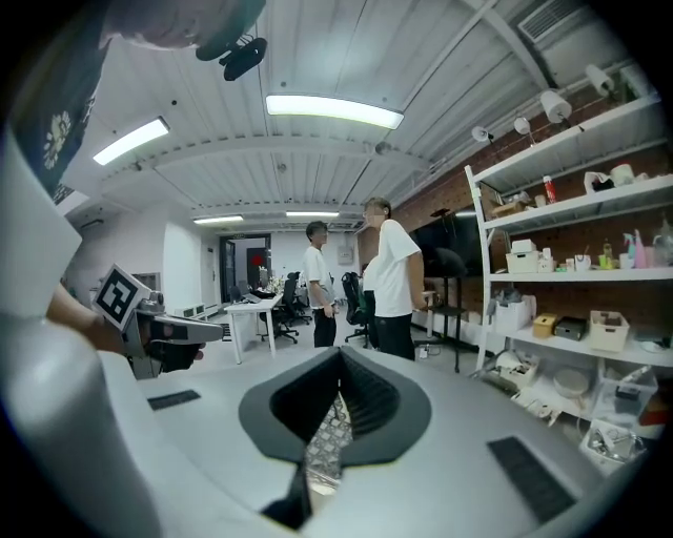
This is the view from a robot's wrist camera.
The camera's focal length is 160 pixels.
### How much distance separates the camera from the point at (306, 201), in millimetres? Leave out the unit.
3455

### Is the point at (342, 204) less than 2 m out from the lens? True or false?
false

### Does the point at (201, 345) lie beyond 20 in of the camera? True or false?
false

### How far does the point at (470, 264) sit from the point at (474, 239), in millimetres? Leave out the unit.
251

